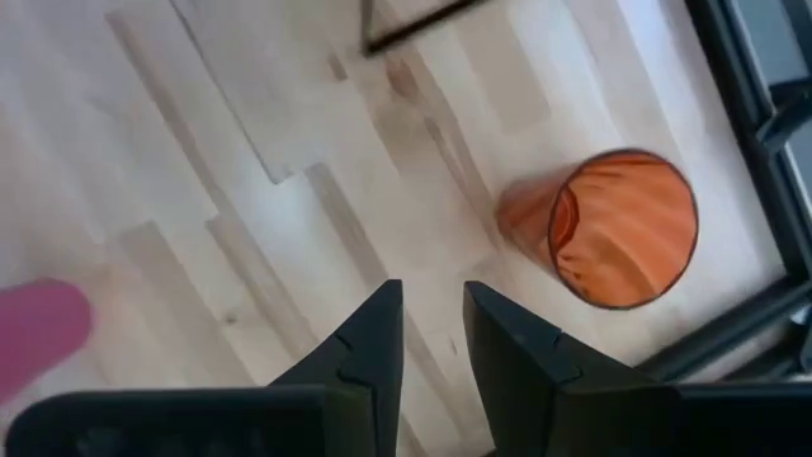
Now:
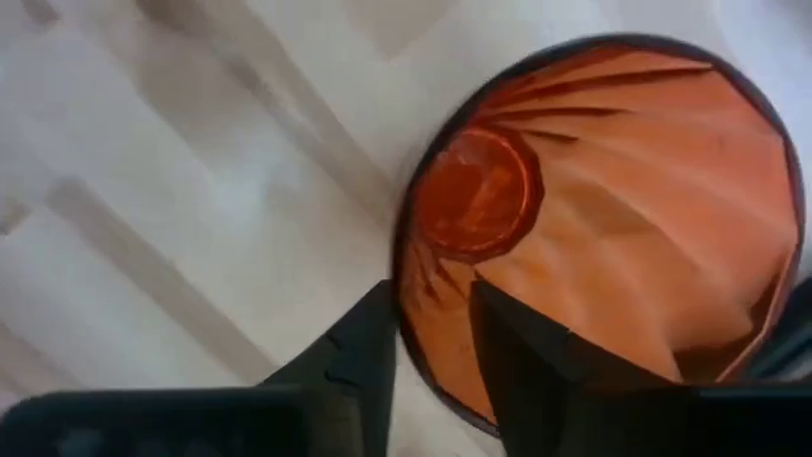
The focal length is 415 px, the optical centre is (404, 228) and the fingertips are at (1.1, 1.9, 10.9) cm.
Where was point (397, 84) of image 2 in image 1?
[510, 149]
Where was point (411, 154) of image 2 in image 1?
[509, 189]
